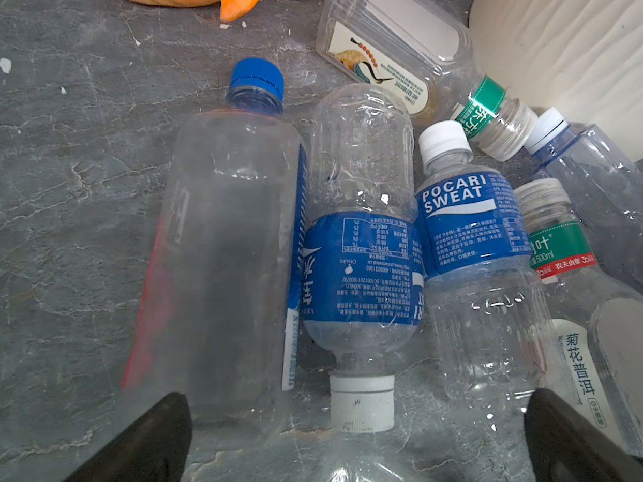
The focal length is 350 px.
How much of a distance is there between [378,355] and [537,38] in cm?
23.7

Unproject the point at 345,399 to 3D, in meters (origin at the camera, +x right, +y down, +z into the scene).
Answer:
(0.012, 0.065, 0.159)

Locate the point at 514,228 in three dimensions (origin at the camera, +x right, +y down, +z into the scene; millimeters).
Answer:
(102, -6, 172)

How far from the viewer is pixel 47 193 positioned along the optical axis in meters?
0.207

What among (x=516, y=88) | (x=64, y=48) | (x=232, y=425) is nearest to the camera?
(x=232, y=425)

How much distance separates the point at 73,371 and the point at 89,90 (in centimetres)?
15.2

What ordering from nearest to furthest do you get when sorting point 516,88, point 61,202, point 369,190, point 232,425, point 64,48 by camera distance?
point 232,425 → point 369,190 → point 61,202 → point 64,48 → point 516,88

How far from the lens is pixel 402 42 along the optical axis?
21.1cm

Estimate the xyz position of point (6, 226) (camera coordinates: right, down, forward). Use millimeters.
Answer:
(-160, -8, 199)

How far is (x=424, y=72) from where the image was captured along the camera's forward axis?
214mm

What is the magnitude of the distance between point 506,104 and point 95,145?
262 millimetres

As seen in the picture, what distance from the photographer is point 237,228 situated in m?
0.153

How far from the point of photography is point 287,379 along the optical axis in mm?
146

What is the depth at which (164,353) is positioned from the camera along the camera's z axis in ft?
0.453

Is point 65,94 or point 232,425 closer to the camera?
point 232,425

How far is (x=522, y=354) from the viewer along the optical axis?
0.525 ft

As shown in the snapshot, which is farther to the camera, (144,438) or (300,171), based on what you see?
(300,171)

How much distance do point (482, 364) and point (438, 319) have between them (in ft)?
0.097

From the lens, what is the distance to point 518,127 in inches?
8.73

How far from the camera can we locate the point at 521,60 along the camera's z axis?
0.246 metres

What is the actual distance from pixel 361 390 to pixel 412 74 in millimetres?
179

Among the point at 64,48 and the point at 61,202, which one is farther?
the point at 64,48

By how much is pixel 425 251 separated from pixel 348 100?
8.8 cm
